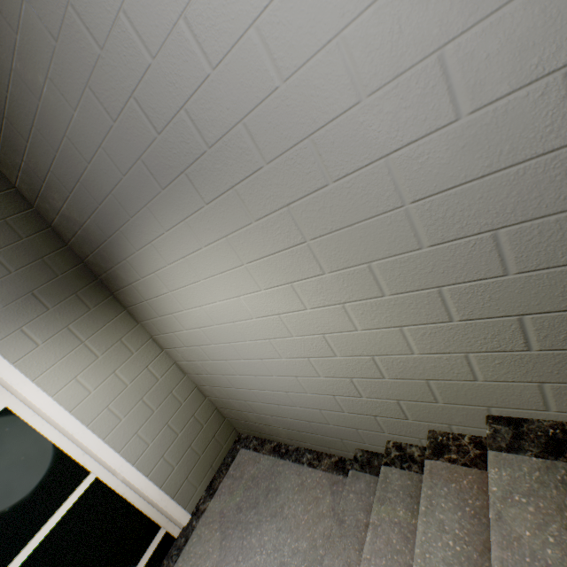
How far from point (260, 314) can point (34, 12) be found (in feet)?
5.22

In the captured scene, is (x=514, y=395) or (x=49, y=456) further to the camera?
(x=49, y=456)

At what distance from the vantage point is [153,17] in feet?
3.04

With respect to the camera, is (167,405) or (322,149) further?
(167,405)

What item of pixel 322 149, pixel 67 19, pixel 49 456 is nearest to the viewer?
pixel 322 149

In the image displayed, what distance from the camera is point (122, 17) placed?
974mm

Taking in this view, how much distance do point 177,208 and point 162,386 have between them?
1830 millimetres

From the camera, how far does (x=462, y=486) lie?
1.26 meters

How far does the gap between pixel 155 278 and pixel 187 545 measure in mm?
2191

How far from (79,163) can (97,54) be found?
2.14ft

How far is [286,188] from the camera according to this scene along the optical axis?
3.51 ft

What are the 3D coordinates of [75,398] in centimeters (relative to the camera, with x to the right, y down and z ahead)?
(-153, 85, 209)

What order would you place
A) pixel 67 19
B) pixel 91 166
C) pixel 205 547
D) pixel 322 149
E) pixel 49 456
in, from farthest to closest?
pixel 205 547 → pixel 49 456 → pixel 91 166 → pixel 67 19 → pixel 322 149

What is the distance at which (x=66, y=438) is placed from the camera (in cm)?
213

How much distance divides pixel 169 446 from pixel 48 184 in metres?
2.25

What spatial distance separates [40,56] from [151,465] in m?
2.77

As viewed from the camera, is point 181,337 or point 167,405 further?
point 167,405

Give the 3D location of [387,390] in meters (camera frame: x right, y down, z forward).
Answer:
(0.55, 0.56, 1.50)

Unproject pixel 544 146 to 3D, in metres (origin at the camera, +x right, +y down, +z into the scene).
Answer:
(0.63, -0.33, 0.69)

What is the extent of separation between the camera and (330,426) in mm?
2029

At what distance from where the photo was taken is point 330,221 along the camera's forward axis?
107cm

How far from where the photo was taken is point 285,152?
991mm

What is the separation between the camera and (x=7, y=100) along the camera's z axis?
1.53m
